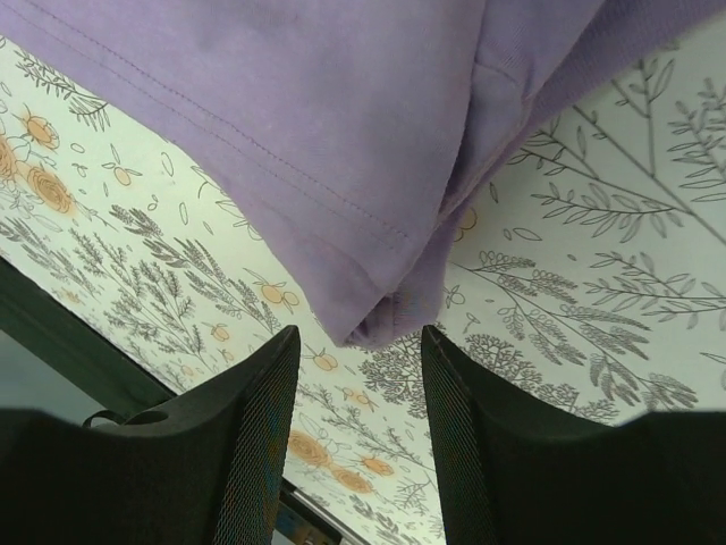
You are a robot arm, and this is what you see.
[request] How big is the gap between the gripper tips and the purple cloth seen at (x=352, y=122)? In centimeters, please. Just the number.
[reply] 6.7
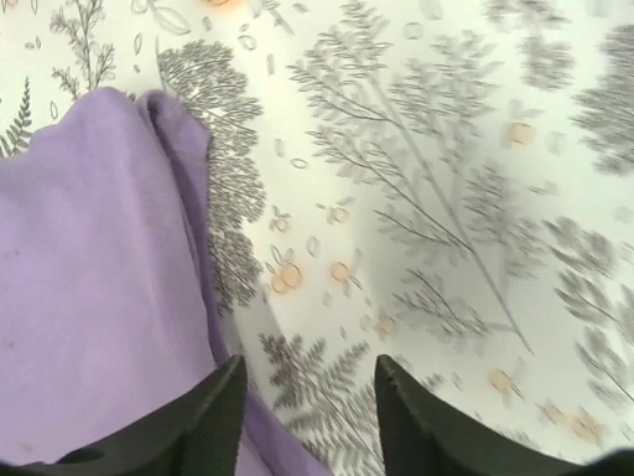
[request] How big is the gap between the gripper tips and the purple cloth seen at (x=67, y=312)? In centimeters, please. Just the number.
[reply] 14.7
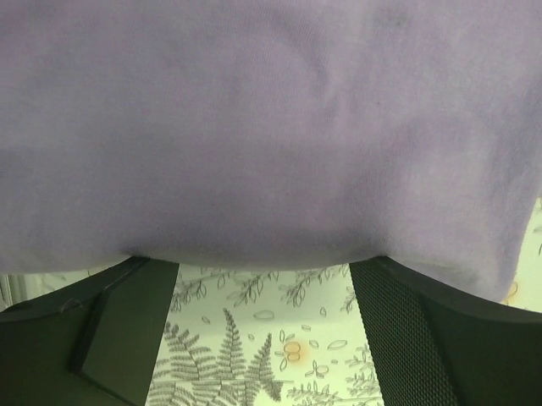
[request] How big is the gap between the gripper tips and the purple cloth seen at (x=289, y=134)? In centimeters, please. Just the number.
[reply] 5.1
